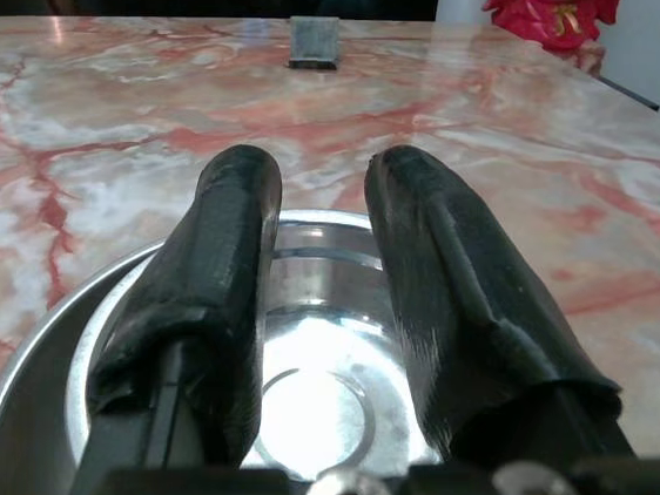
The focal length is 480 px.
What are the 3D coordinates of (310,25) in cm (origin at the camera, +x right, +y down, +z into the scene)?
(-2.2, -24.7, 52.3)

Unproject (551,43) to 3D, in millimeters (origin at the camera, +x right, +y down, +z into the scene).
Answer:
(447, -412, 967)

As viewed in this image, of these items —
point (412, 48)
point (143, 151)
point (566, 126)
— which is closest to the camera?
point (143, 151)

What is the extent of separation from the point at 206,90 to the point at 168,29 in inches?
11.22

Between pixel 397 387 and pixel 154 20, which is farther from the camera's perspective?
pixel 154 20

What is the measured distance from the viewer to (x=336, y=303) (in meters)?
0.20

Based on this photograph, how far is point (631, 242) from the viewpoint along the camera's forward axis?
0.28 meters

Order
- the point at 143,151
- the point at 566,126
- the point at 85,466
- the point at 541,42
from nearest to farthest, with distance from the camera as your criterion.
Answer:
the point at 85,466 → the point at 143,151 → the point at 566,126 → the point at 541,42

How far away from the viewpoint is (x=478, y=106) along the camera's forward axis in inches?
17.69

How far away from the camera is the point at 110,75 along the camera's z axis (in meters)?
0.49

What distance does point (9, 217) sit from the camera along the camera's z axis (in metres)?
0.27

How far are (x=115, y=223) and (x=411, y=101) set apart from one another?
0.972 feet

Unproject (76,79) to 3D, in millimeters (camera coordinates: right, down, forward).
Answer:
(-261, -174, 479)

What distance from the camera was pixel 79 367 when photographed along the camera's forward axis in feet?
0.45

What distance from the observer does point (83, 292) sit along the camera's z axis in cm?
17.9

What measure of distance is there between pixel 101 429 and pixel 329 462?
108 mm

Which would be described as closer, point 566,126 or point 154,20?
point 566,126

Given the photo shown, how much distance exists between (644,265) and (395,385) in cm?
17.2

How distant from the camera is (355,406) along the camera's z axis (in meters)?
0.17

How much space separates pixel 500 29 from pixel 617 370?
0.68m

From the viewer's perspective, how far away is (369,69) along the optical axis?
52.9 centimetres

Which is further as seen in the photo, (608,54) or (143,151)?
(608,54)

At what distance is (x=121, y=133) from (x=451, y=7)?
0.97m
